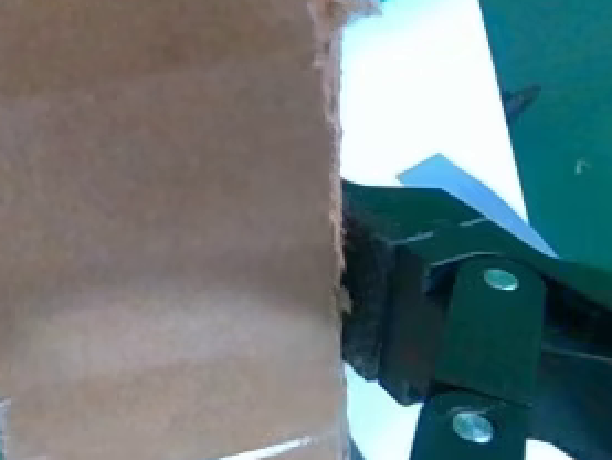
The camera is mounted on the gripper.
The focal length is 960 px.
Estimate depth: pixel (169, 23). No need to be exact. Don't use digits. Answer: eleven centimetres
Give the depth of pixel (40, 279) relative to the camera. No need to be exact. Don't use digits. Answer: twelve centimetres
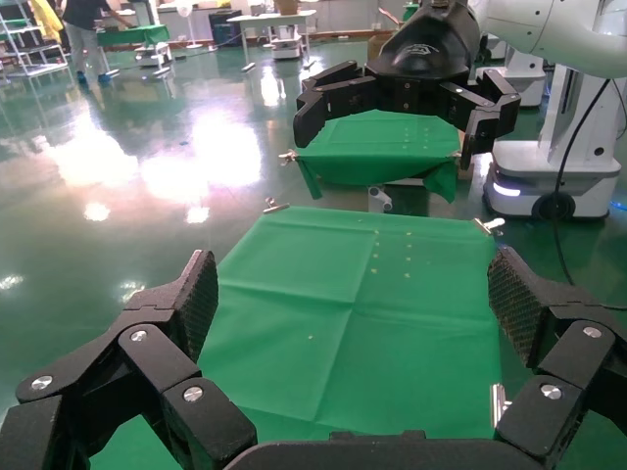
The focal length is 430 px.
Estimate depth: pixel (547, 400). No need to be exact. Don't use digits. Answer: eight centimetres
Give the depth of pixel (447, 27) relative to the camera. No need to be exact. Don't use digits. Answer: thirty-four centimetres
